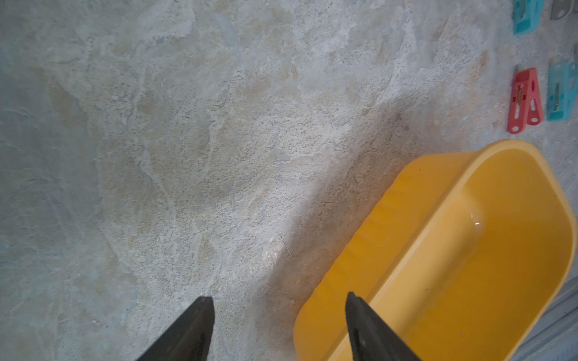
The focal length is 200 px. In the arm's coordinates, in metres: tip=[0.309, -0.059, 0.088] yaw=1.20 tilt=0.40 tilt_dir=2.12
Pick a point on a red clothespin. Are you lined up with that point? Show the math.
Red clothespin: pixel (522, 99)
Where the gripper would land: (259, 236)
Gap right in the image ~ 0.267 m
Gap up in the image ~ 0.114 m
Image right, in the arm's axes = (cos(yaw), sin(yaw)) = (cos(1.20), sin(1.20)) = (0.362, 0.932)
Image up, in the arm's axes = (-sin(yaw), cos(yaw)) = (-0.932, 0.362)
Move = gap right * image right + gap up * image up = 0.267 * (0.362, 0.932) + 0.114 * (-0.932, 0.362) = (-0.010, 0.290) m
New position = tip + move = (0.309, -0.059) + (-0.010, 0.290) = (0.299, 0.231) m
Distance to move = sqrt((-0.010)**2 + 0.290**2) = 0.290 m
Lined up (within 0.02 m)? 0.290 >= 0.02, so no
